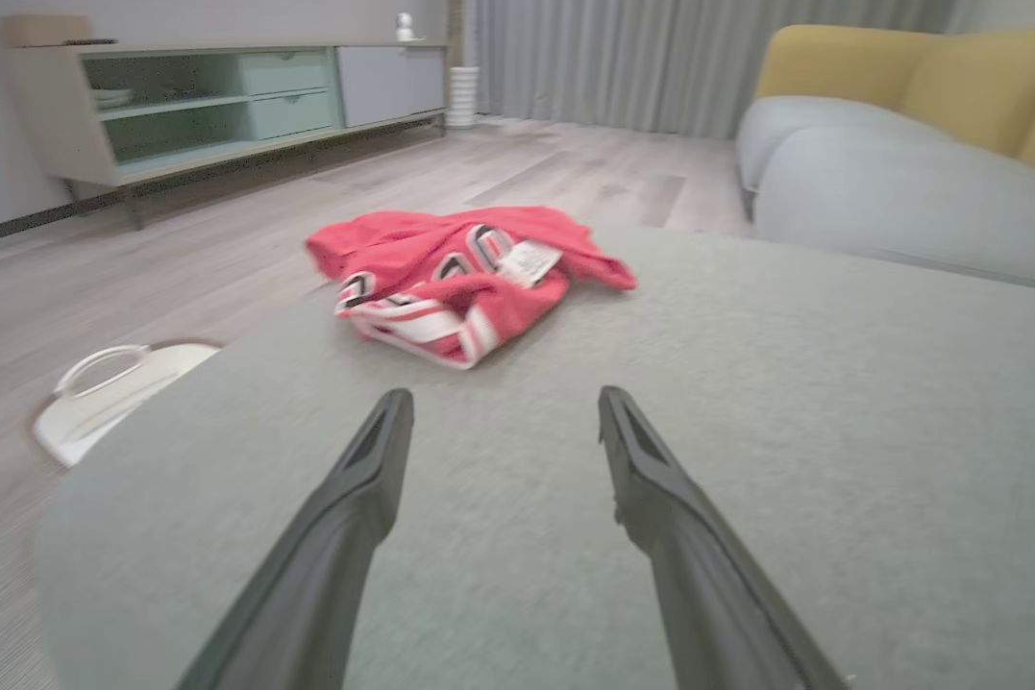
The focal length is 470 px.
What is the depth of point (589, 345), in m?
0.27
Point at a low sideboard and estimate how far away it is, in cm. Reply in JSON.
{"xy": [205, 103], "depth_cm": 152.7}
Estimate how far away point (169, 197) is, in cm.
170.6
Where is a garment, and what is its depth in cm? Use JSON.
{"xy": [465, 277], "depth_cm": 24.7}
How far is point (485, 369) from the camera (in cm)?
25.1
